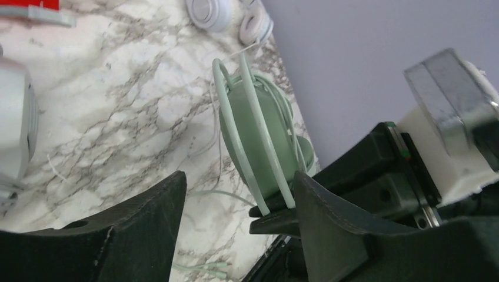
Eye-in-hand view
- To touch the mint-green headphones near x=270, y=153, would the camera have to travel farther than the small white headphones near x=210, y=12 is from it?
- No.
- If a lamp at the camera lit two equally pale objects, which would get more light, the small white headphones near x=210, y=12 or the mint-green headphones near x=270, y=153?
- The mint-green headphones.
